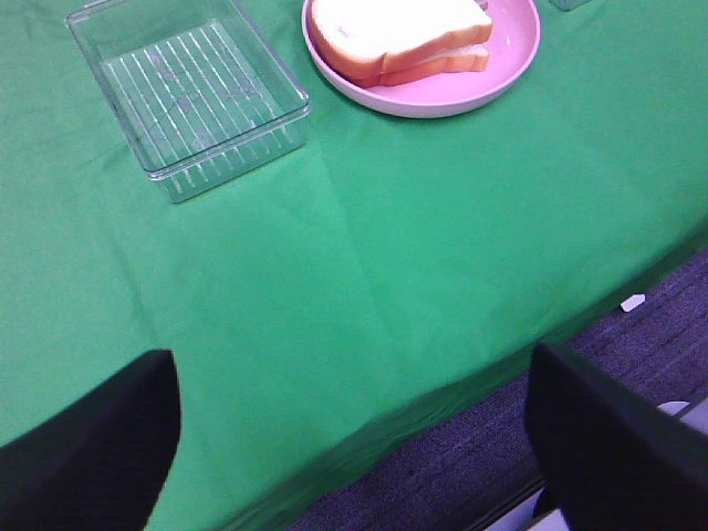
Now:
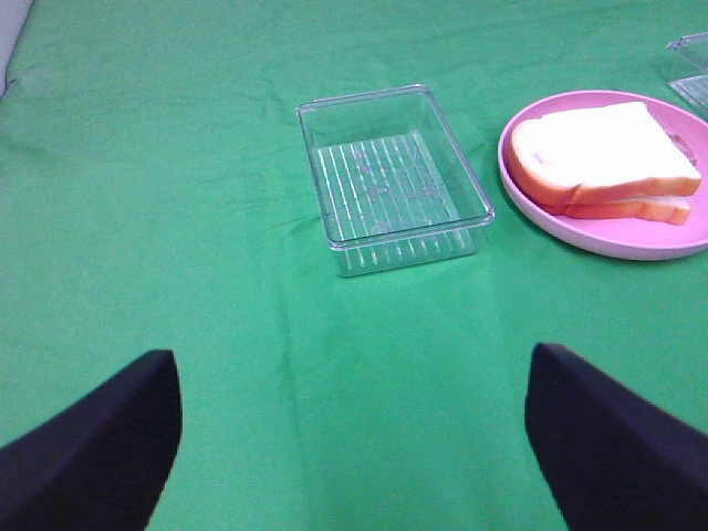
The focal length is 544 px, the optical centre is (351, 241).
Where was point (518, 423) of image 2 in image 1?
[374, 296]
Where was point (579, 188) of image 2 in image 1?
[386, 57]
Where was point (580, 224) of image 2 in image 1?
[395, 91]
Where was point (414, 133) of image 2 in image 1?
[212, 22]
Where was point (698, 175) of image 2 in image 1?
[489, 20]
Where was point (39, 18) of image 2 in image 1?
out of view
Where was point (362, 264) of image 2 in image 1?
[193, 185]
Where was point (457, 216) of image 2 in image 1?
[278, 110]
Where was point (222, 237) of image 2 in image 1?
[24, 191]
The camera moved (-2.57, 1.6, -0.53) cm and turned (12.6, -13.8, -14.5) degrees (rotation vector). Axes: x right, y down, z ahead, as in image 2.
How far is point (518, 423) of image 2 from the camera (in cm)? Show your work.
In image 1: (374, 296)
Lens distortion: small
With the camera's turn undone = (374, 296) rotated by (-12.6, 13.8, 14.5) degrees = (481, 448)
Parallax in x = 481 − 518 = -37 px
Pixels from centre = 481 − 351 = 130 px
Depth = (focal length × move right − pixels from centre × move ahead) / parallax = (544 × (-2.57) − 130 × (-0.53)) / (-37) = (-1398.08 − (-68.9)) / (-37) = -1329.18 / (-37) = 35.9 cm
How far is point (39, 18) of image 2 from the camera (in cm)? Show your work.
In image 1: out of view, so can't triangulate
Depth ≈ 77.2 cm
